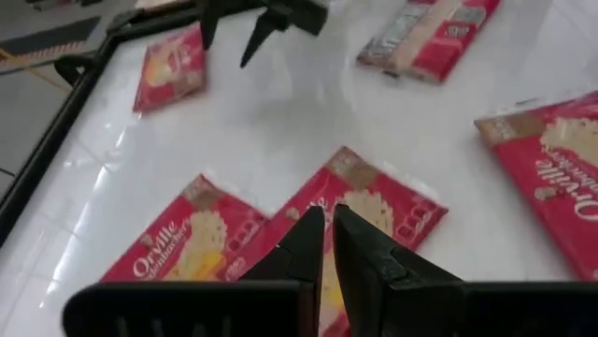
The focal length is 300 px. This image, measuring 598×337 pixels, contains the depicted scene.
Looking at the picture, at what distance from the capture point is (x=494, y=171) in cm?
24.6

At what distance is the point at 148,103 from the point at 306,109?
224mm

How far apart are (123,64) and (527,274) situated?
23.54 inches

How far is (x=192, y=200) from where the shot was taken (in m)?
0.291

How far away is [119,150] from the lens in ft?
1.246

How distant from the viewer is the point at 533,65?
296 millimetres

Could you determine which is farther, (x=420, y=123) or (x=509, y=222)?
(x=420, y=123)

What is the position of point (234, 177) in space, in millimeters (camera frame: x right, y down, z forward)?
(-69, 6, 309)

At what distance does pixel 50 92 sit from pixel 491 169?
318.8 cm

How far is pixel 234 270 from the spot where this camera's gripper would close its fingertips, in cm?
15.5

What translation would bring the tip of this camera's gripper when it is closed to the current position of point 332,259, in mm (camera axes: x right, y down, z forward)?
(13, 46, 116)

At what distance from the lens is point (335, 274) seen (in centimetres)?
21.9

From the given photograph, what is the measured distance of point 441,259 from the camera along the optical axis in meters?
0.218

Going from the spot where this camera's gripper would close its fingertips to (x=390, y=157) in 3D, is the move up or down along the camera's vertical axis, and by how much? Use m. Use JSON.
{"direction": "up", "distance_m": 0.032}

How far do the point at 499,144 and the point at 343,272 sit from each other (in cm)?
21.5

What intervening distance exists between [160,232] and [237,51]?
0.933 feet

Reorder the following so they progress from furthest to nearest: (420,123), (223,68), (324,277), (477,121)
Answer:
(223,68), (420,123), (477,121), (324,277)

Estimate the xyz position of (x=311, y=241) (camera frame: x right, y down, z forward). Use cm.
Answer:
(0.3, 1.8, 7.6)

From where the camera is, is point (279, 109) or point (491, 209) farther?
point (279, 109)

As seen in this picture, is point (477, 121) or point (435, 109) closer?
point (477, 121)

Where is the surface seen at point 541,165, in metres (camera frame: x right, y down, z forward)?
(0.178, -0.005, 0.222)

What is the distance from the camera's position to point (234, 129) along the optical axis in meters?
0.349

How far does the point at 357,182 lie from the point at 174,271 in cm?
17.1

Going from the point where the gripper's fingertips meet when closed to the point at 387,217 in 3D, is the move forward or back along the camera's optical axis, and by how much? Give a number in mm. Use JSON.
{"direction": "forward", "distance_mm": 124}

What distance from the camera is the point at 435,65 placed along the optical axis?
314 millimetres

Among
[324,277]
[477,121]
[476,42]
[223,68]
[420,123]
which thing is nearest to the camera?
[324,277]

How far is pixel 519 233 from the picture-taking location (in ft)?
0.705
